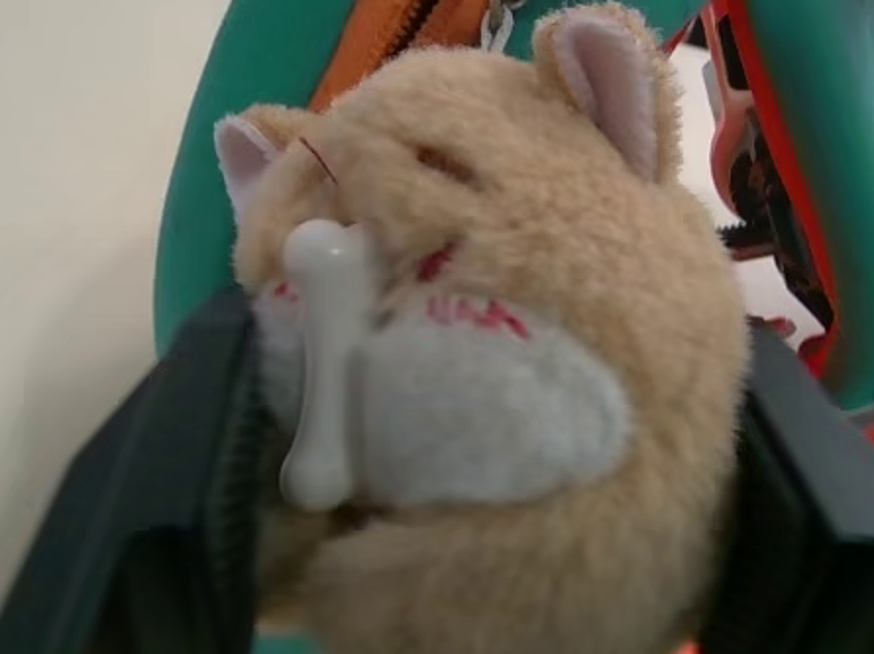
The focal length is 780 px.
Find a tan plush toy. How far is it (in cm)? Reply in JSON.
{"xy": [497, 364], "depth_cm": 6.7}
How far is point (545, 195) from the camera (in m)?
0.072
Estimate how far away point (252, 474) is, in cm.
7.2
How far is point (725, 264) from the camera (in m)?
0.074
